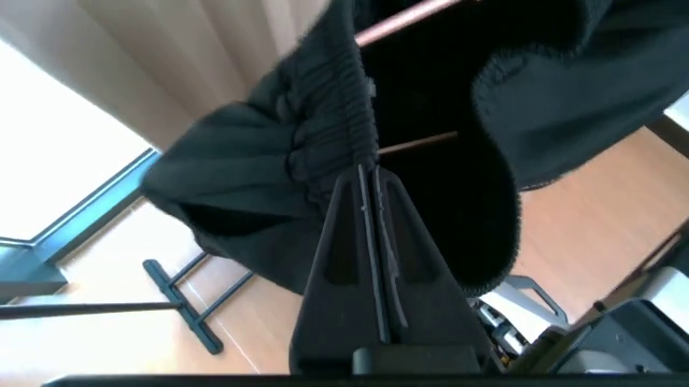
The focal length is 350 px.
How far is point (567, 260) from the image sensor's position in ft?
3.912

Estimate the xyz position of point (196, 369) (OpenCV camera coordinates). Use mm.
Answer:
(-465, 562, 1114)

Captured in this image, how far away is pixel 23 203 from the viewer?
1063 millimetres

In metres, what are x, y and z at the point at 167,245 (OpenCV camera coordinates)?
(-0.613, 0.182, 1.229)

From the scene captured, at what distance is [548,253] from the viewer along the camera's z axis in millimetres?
1201

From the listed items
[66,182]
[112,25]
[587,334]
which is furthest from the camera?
[66,182]

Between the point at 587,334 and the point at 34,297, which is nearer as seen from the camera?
the point at 587,334

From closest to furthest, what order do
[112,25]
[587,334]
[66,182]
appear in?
[587,334]
[112,25]
[66,182]

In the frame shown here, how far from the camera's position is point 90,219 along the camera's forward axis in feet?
3.976

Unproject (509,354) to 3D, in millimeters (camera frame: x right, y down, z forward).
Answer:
(476, 454, 984)

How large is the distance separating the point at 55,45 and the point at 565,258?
1.451m

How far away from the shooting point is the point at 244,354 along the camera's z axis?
3.706ft

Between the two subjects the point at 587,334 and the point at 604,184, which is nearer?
the point at 587,334

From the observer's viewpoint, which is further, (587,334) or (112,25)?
(112,25)

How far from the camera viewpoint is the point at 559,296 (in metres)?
1.168

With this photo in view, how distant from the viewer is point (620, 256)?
118.9 cm

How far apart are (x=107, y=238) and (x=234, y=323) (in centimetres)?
55.9

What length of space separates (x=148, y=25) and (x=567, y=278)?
4.525 feet

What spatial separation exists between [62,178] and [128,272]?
368 mm

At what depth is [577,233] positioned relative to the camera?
1.214m

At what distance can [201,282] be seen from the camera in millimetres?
1193

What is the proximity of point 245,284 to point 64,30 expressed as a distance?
2.830 feet

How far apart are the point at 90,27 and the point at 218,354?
0.965 metres
